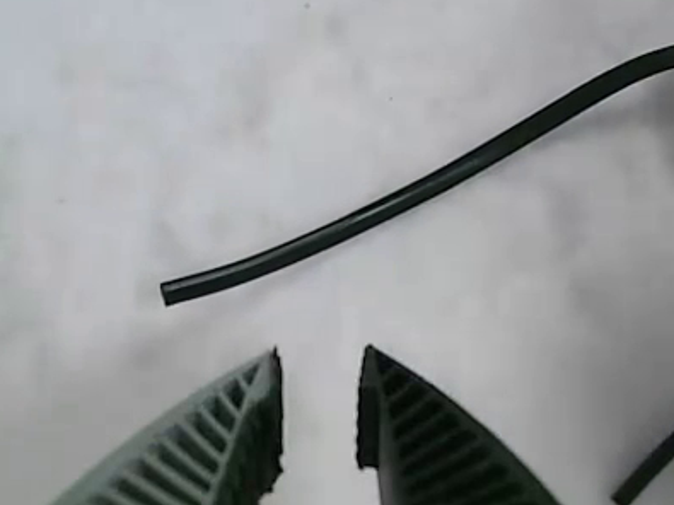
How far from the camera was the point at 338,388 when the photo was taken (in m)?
0.146

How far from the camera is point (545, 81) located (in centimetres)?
15.8

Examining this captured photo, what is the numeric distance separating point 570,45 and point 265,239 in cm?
7.4

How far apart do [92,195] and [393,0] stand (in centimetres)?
7.5

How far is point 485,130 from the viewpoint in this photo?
6.17 inches

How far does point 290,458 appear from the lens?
0.144 meters

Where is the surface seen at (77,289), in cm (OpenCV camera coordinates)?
(-5.2, 0.7, 15.3)

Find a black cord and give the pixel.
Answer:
(292, 253)

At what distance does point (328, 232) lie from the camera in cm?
15.2

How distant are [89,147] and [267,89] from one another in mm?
39

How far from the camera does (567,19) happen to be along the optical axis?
0.528 feet

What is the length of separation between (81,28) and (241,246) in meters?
0.062

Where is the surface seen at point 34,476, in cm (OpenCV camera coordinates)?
(-5.6, 4.2, 14.5)

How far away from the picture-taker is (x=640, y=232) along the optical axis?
0.495ft

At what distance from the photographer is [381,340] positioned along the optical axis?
148 millimetres
